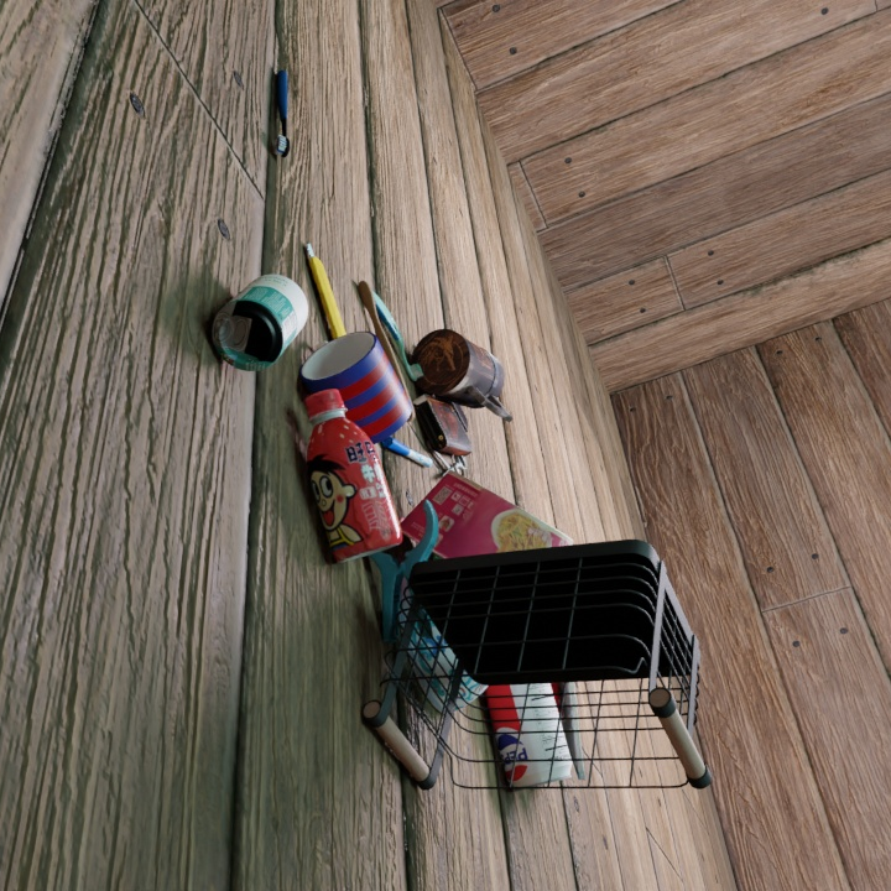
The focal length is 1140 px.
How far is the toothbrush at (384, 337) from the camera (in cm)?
126.4
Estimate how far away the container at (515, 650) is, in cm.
88.7
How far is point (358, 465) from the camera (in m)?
0.895
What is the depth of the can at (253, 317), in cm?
87.1
